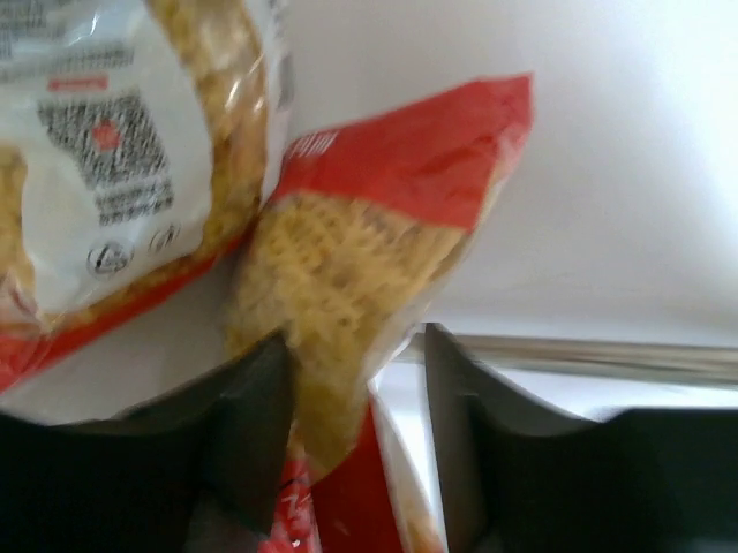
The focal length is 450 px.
Between the point at (353, 312) and the point at (371, 27), what's the distance (centimeters)? Reply in plain English.
=> Roughly 26.1 cm in a straight line.
How far from the camera would you say the point at (559, 340) is (centimeters)? Reply in plain English.
=> It's about 30.0 cm away.
Where along the depth axis is the point at (353, 312), counting from the camera (centimeters)? Reply in plain English.
=> Roughly 12.6 cm.
